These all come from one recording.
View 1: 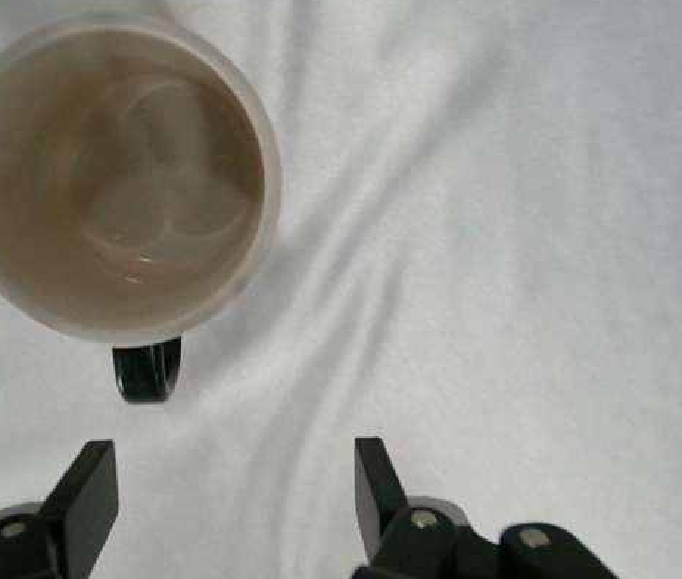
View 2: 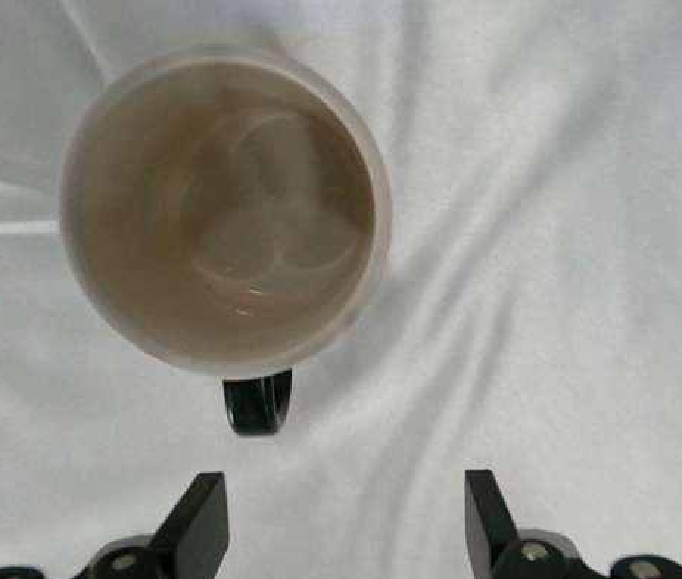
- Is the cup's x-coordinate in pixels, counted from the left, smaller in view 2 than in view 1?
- no
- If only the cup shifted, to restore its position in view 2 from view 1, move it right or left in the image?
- right
